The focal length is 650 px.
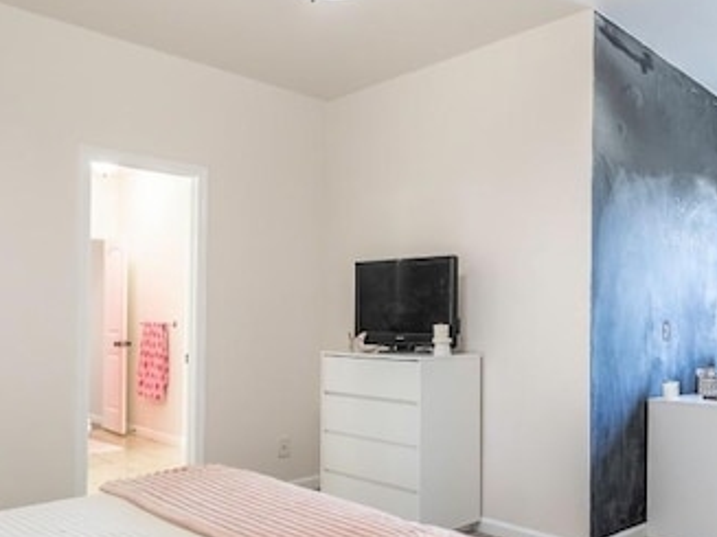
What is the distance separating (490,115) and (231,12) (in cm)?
142

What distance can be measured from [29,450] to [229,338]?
1.22 metres

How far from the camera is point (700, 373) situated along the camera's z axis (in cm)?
356

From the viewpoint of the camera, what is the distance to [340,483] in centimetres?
366

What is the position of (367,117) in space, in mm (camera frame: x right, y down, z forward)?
(83, -986, 4367)

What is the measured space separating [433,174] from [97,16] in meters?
1.91

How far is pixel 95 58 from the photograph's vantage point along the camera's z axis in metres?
3.71

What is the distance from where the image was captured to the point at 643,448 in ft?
11.0

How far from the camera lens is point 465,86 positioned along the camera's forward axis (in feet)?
12.2

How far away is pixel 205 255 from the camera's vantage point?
4.05 metres

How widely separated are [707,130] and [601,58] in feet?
4.34

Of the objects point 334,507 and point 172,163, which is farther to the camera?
point 172,163

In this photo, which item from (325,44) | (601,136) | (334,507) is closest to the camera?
(334,507)

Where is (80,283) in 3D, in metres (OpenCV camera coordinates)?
(-1.42, 0.09, 3.56)

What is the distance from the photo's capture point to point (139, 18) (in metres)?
3.51

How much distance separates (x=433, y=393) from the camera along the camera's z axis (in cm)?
327

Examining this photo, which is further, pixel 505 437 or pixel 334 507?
pixel 505 437

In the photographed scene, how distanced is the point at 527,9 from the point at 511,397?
6.44 feet

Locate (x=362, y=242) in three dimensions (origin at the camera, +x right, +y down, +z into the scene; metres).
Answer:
(0.05, -0.17, 4.33)

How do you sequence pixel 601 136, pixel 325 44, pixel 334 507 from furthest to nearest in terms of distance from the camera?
pixel 325 44
pixel 601 136
pixel 334 507

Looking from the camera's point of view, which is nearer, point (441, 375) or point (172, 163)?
point (441, 375)

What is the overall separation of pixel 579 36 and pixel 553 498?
2319 mm

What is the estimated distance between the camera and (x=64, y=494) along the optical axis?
11.3 feet
